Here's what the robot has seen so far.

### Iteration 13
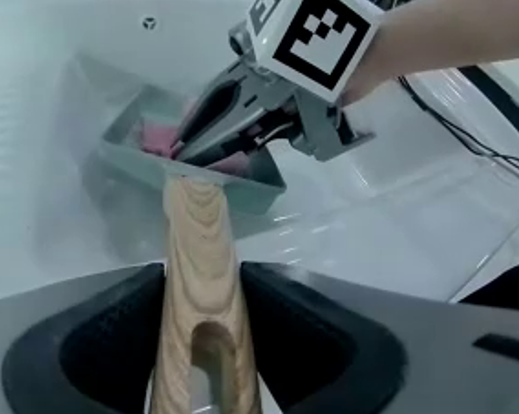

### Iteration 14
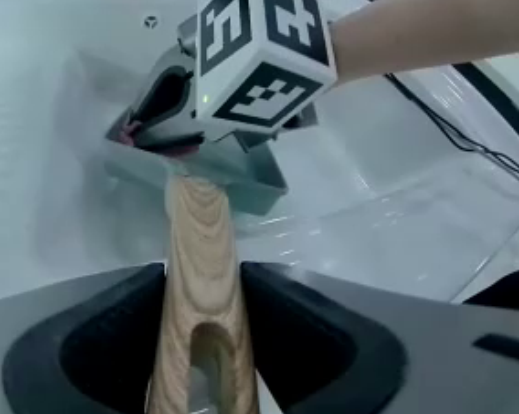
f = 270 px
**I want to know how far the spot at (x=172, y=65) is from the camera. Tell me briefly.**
About 21.2 centimetres from the camera.

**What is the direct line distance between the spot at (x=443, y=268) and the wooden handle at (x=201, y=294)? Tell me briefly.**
About 22.7 centimetres.

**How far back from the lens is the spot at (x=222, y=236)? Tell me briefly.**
Its depth is about 11.3 centimetres.

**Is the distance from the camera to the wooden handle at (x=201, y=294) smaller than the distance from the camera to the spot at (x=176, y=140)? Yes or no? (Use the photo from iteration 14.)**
yes

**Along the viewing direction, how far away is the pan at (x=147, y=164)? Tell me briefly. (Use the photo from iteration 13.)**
About 19.3 centimetres.

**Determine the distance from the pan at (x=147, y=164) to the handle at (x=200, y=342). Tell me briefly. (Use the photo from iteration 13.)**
Straight line: 14.1 centimetres.

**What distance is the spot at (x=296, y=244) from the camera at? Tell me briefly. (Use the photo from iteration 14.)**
27.9 centimetres, roughly.

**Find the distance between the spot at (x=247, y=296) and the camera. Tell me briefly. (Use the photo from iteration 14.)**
Roughly 10.4 centimetres from the viewpoint.

